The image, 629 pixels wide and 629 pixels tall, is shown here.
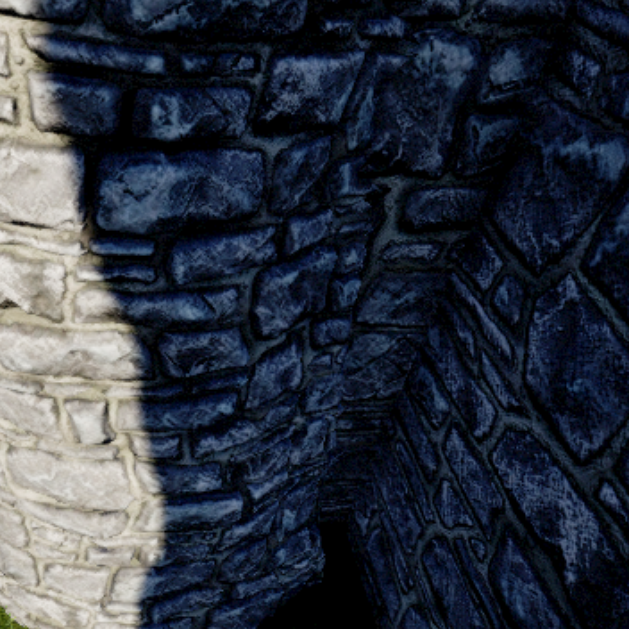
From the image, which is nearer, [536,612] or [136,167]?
[136,167]

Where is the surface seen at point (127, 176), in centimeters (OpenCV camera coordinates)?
(-83, -60, 242)

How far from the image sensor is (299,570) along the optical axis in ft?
17.0

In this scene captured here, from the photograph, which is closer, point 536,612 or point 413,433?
point 536,612

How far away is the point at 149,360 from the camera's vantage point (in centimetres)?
306

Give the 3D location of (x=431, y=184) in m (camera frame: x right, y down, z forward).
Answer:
(0.66, -0.77, 3.64)

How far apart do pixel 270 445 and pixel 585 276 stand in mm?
2224

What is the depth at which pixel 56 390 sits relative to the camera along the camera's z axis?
120 inches

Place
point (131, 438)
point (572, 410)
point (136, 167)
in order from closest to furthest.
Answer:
point (136, 167), point (572, 410), point (131, 438)

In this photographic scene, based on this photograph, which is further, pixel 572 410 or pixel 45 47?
pixel 572 410

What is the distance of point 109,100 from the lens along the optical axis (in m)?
2.26

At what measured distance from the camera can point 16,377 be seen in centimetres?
300

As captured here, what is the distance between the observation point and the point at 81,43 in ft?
7.02

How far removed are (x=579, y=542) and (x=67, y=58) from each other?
332cm

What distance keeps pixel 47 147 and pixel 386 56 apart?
1.71 meters

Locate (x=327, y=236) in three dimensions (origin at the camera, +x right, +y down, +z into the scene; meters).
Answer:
(0.05, -0.46, 3.53)

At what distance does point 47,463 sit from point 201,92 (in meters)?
2.49

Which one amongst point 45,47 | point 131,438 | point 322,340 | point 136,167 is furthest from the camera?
point 322,340

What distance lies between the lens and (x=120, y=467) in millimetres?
3566

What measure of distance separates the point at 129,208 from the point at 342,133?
126 cm

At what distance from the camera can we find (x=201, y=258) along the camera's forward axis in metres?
2.78

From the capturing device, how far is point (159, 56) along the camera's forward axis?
87.4 inches

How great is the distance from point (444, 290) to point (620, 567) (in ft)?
6.55
